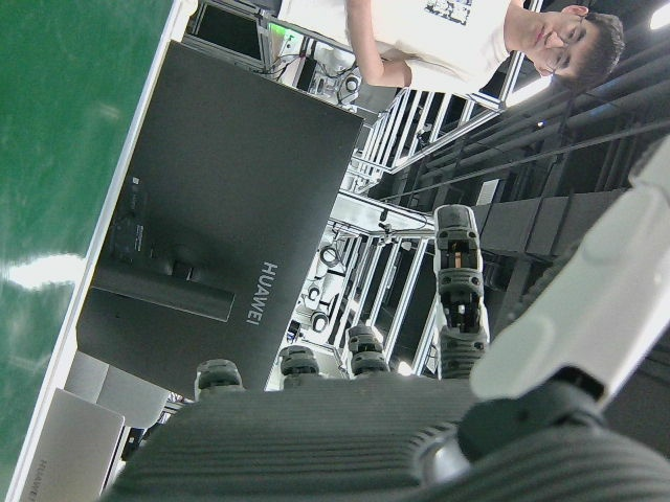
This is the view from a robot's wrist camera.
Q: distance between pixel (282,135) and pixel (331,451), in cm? About 52.3 centimetres
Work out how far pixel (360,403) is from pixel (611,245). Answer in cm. About 5.0 centimetres
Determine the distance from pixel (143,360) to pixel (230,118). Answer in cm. About 41.4 centimetres
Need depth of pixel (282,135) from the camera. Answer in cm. About 56.8 centimetres
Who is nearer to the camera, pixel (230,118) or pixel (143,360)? Pixel (230,118)
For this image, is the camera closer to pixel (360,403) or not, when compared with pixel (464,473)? Nope
